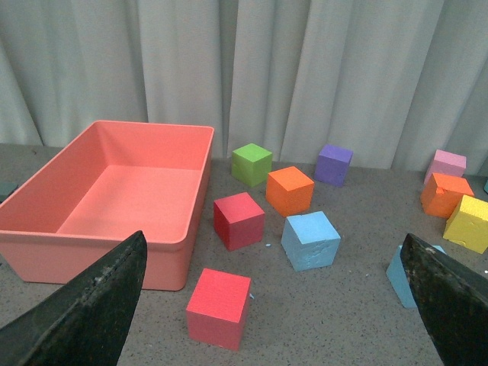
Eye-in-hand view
<question>How far is the cracked block at <310, 240> from where the picture was taken?
A. 56 mm
B. 110 mm
C. 424 mm
D. 216 mm</question>
<answer>C. 424 mm</answer>
<question>how wide the cracked block at <310, 240> is?
A. 169 mm
B. 89 mm
C. 47 mm</question>
<answer>B. 89 mm</answer>
